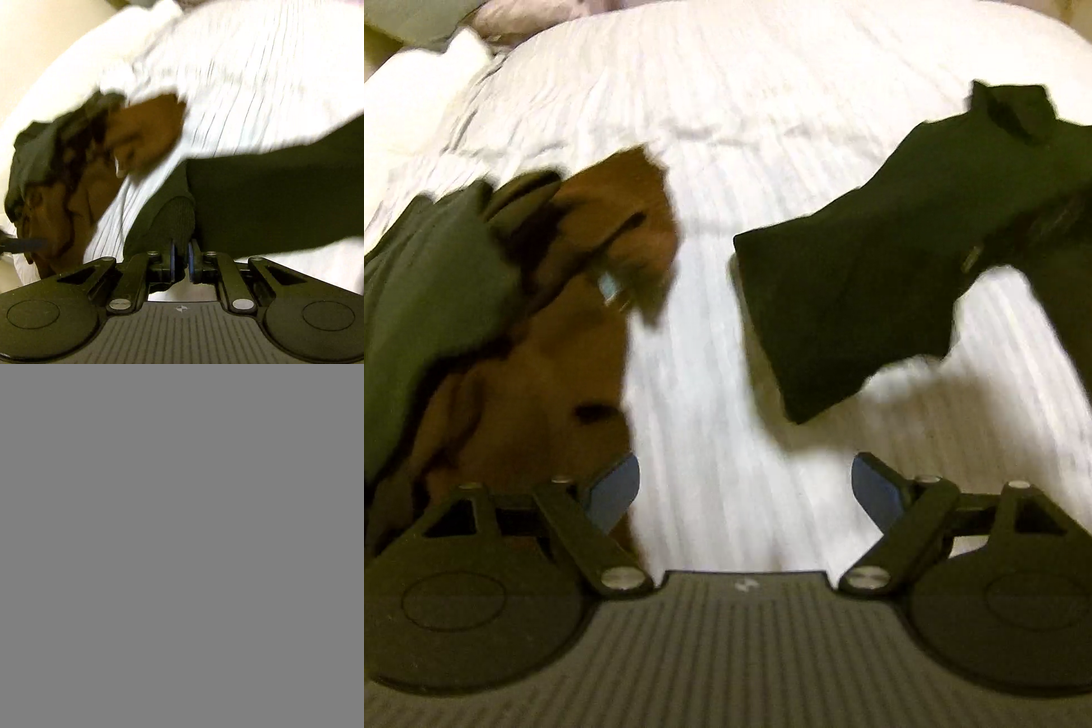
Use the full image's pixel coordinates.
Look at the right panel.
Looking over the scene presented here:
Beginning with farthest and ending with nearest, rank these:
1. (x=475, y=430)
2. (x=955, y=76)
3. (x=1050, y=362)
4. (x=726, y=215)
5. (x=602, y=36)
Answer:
(x=602, y=36), (x=955, y=76), (x=726, y=215), (x=1050, y=362), (x=475, y=430)

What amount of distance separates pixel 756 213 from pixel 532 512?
0.375m

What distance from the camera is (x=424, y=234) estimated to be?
0.200 meters

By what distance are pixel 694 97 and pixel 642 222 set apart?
1.183 feet

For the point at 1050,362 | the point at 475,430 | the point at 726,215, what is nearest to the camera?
the point at 475,430

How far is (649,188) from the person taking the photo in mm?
328

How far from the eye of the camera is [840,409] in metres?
0.293

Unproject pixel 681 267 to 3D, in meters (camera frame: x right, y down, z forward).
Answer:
(-0.043, -0.089, 0.374)

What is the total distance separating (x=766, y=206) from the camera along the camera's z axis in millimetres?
407

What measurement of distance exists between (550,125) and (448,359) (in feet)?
1.688

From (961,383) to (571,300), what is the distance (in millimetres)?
290

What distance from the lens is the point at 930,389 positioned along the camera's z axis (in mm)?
290

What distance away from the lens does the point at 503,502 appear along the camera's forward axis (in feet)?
0.275

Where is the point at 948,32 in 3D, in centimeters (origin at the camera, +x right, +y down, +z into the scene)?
(49.4, -76.7, 62.9)

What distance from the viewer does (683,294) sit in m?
0.359

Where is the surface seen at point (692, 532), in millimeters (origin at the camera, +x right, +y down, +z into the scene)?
(-25, 114, 267)

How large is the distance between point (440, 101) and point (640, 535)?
94.9 centimetres

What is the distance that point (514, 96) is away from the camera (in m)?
0.610

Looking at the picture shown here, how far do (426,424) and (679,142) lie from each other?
1.417ft

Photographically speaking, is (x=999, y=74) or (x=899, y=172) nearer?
(x=899, y=172)

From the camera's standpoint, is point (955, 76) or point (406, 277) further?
point (955, 76)

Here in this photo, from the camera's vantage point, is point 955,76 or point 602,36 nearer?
point 955,76

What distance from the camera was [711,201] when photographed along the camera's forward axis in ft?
1.349
